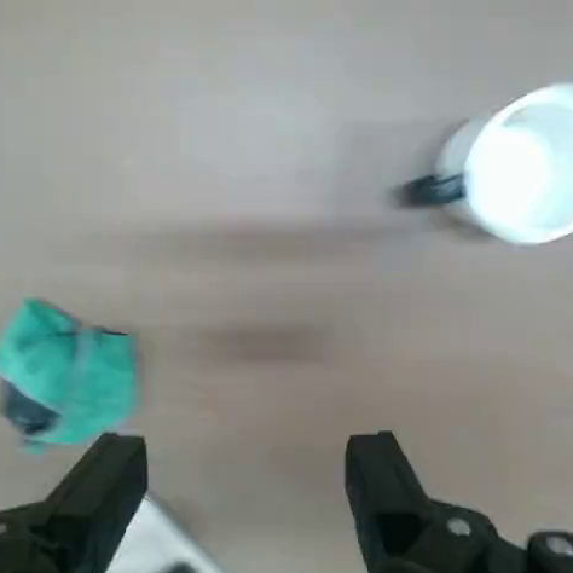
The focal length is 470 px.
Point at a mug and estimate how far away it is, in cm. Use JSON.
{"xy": [542, 163], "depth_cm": 35.5}
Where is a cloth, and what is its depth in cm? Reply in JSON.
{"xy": [64, 374], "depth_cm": 40.6}
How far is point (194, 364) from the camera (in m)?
0.42
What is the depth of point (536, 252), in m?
0.40
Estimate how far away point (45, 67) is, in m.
0.36
